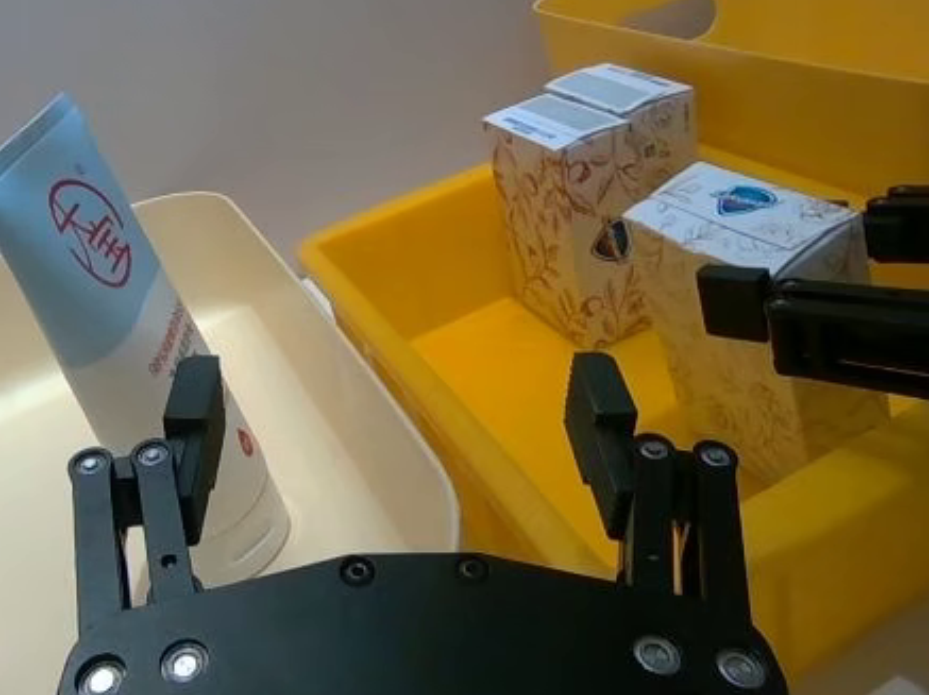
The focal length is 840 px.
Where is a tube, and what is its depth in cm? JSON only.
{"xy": [45, 194], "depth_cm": 24.5}
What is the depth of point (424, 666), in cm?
10.9
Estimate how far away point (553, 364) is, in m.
0.37
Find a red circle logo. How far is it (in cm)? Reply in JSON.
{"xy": [88, 222], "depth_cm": 26.2}
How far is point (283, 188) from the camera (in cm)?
49.7
